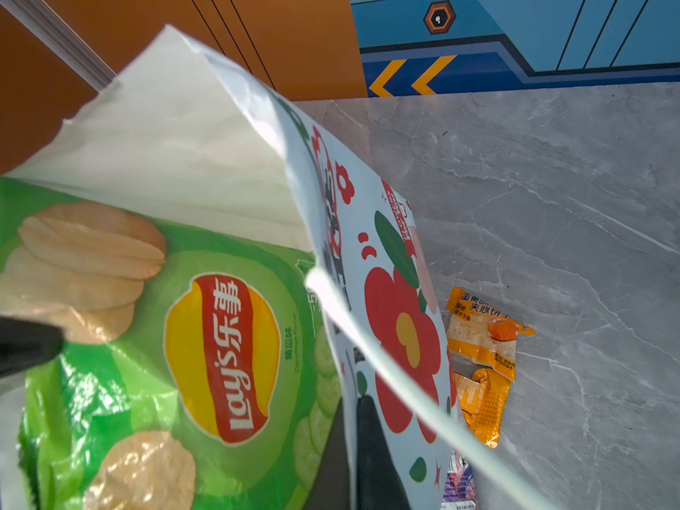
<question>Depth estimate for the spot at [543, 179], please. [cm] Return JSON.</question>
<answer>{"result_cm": 39.5}</answer>
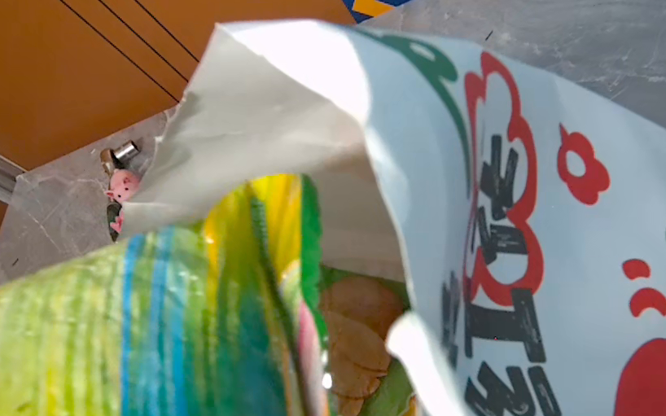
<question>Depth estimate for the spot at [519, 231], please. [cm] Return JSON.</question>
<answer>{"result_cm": 12.7}</answer>
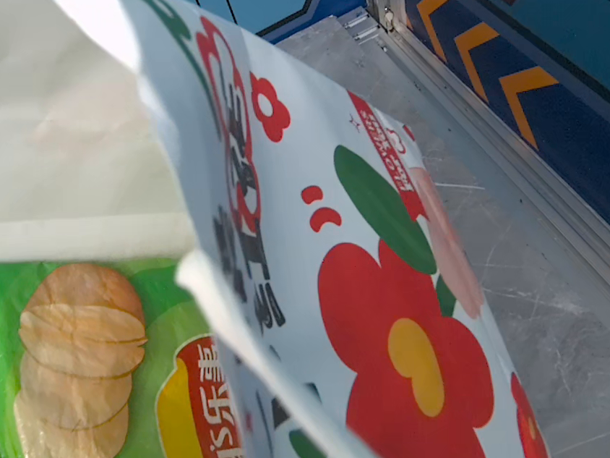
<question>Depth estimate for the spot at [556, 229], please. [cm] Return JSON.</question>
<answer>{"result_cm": 44.7}</answer>
